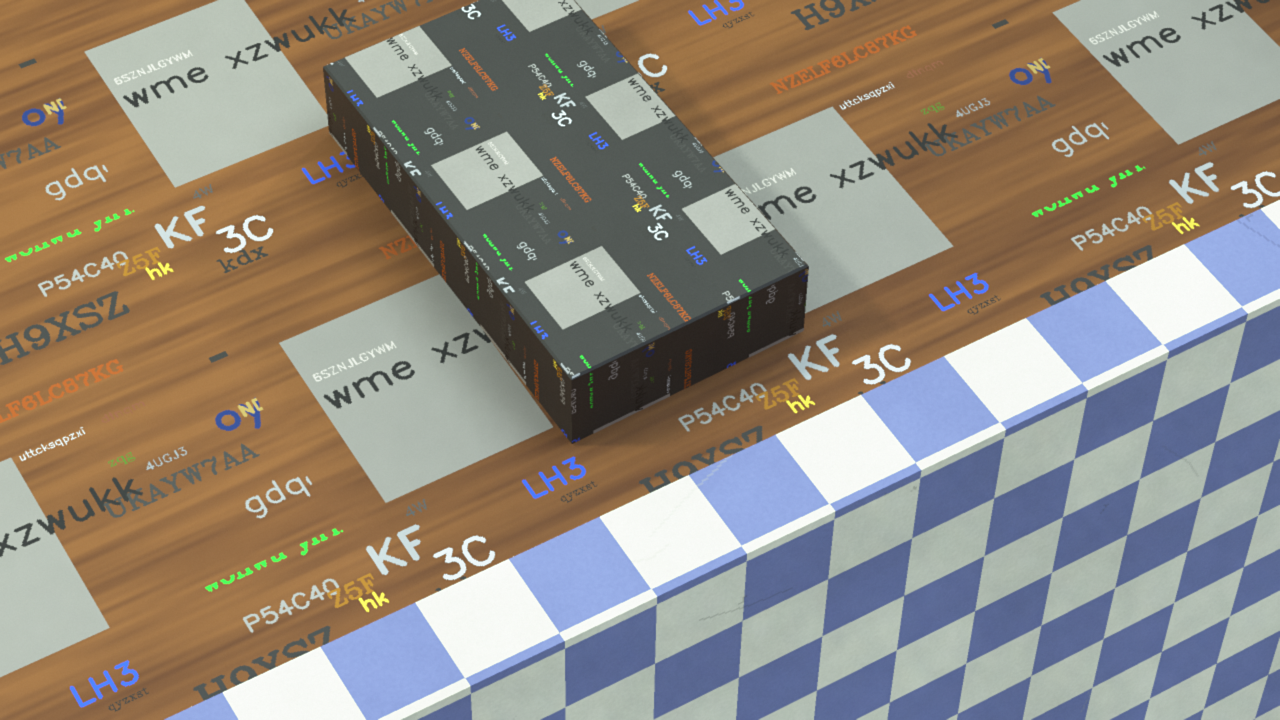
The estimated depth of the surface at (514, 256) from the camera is 105 centimeters.
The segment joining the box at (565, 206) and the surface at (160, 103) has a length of 18 centimeters.
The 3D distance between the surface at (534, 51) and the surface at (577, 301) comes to 12 centimeters.
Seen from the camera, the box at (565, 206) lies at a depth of 106 centimeters.
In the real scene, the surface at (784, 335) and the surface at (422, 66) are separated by 16 centimeters, point to point.
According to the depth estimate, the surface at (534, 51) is 111 centimeters from the camera.
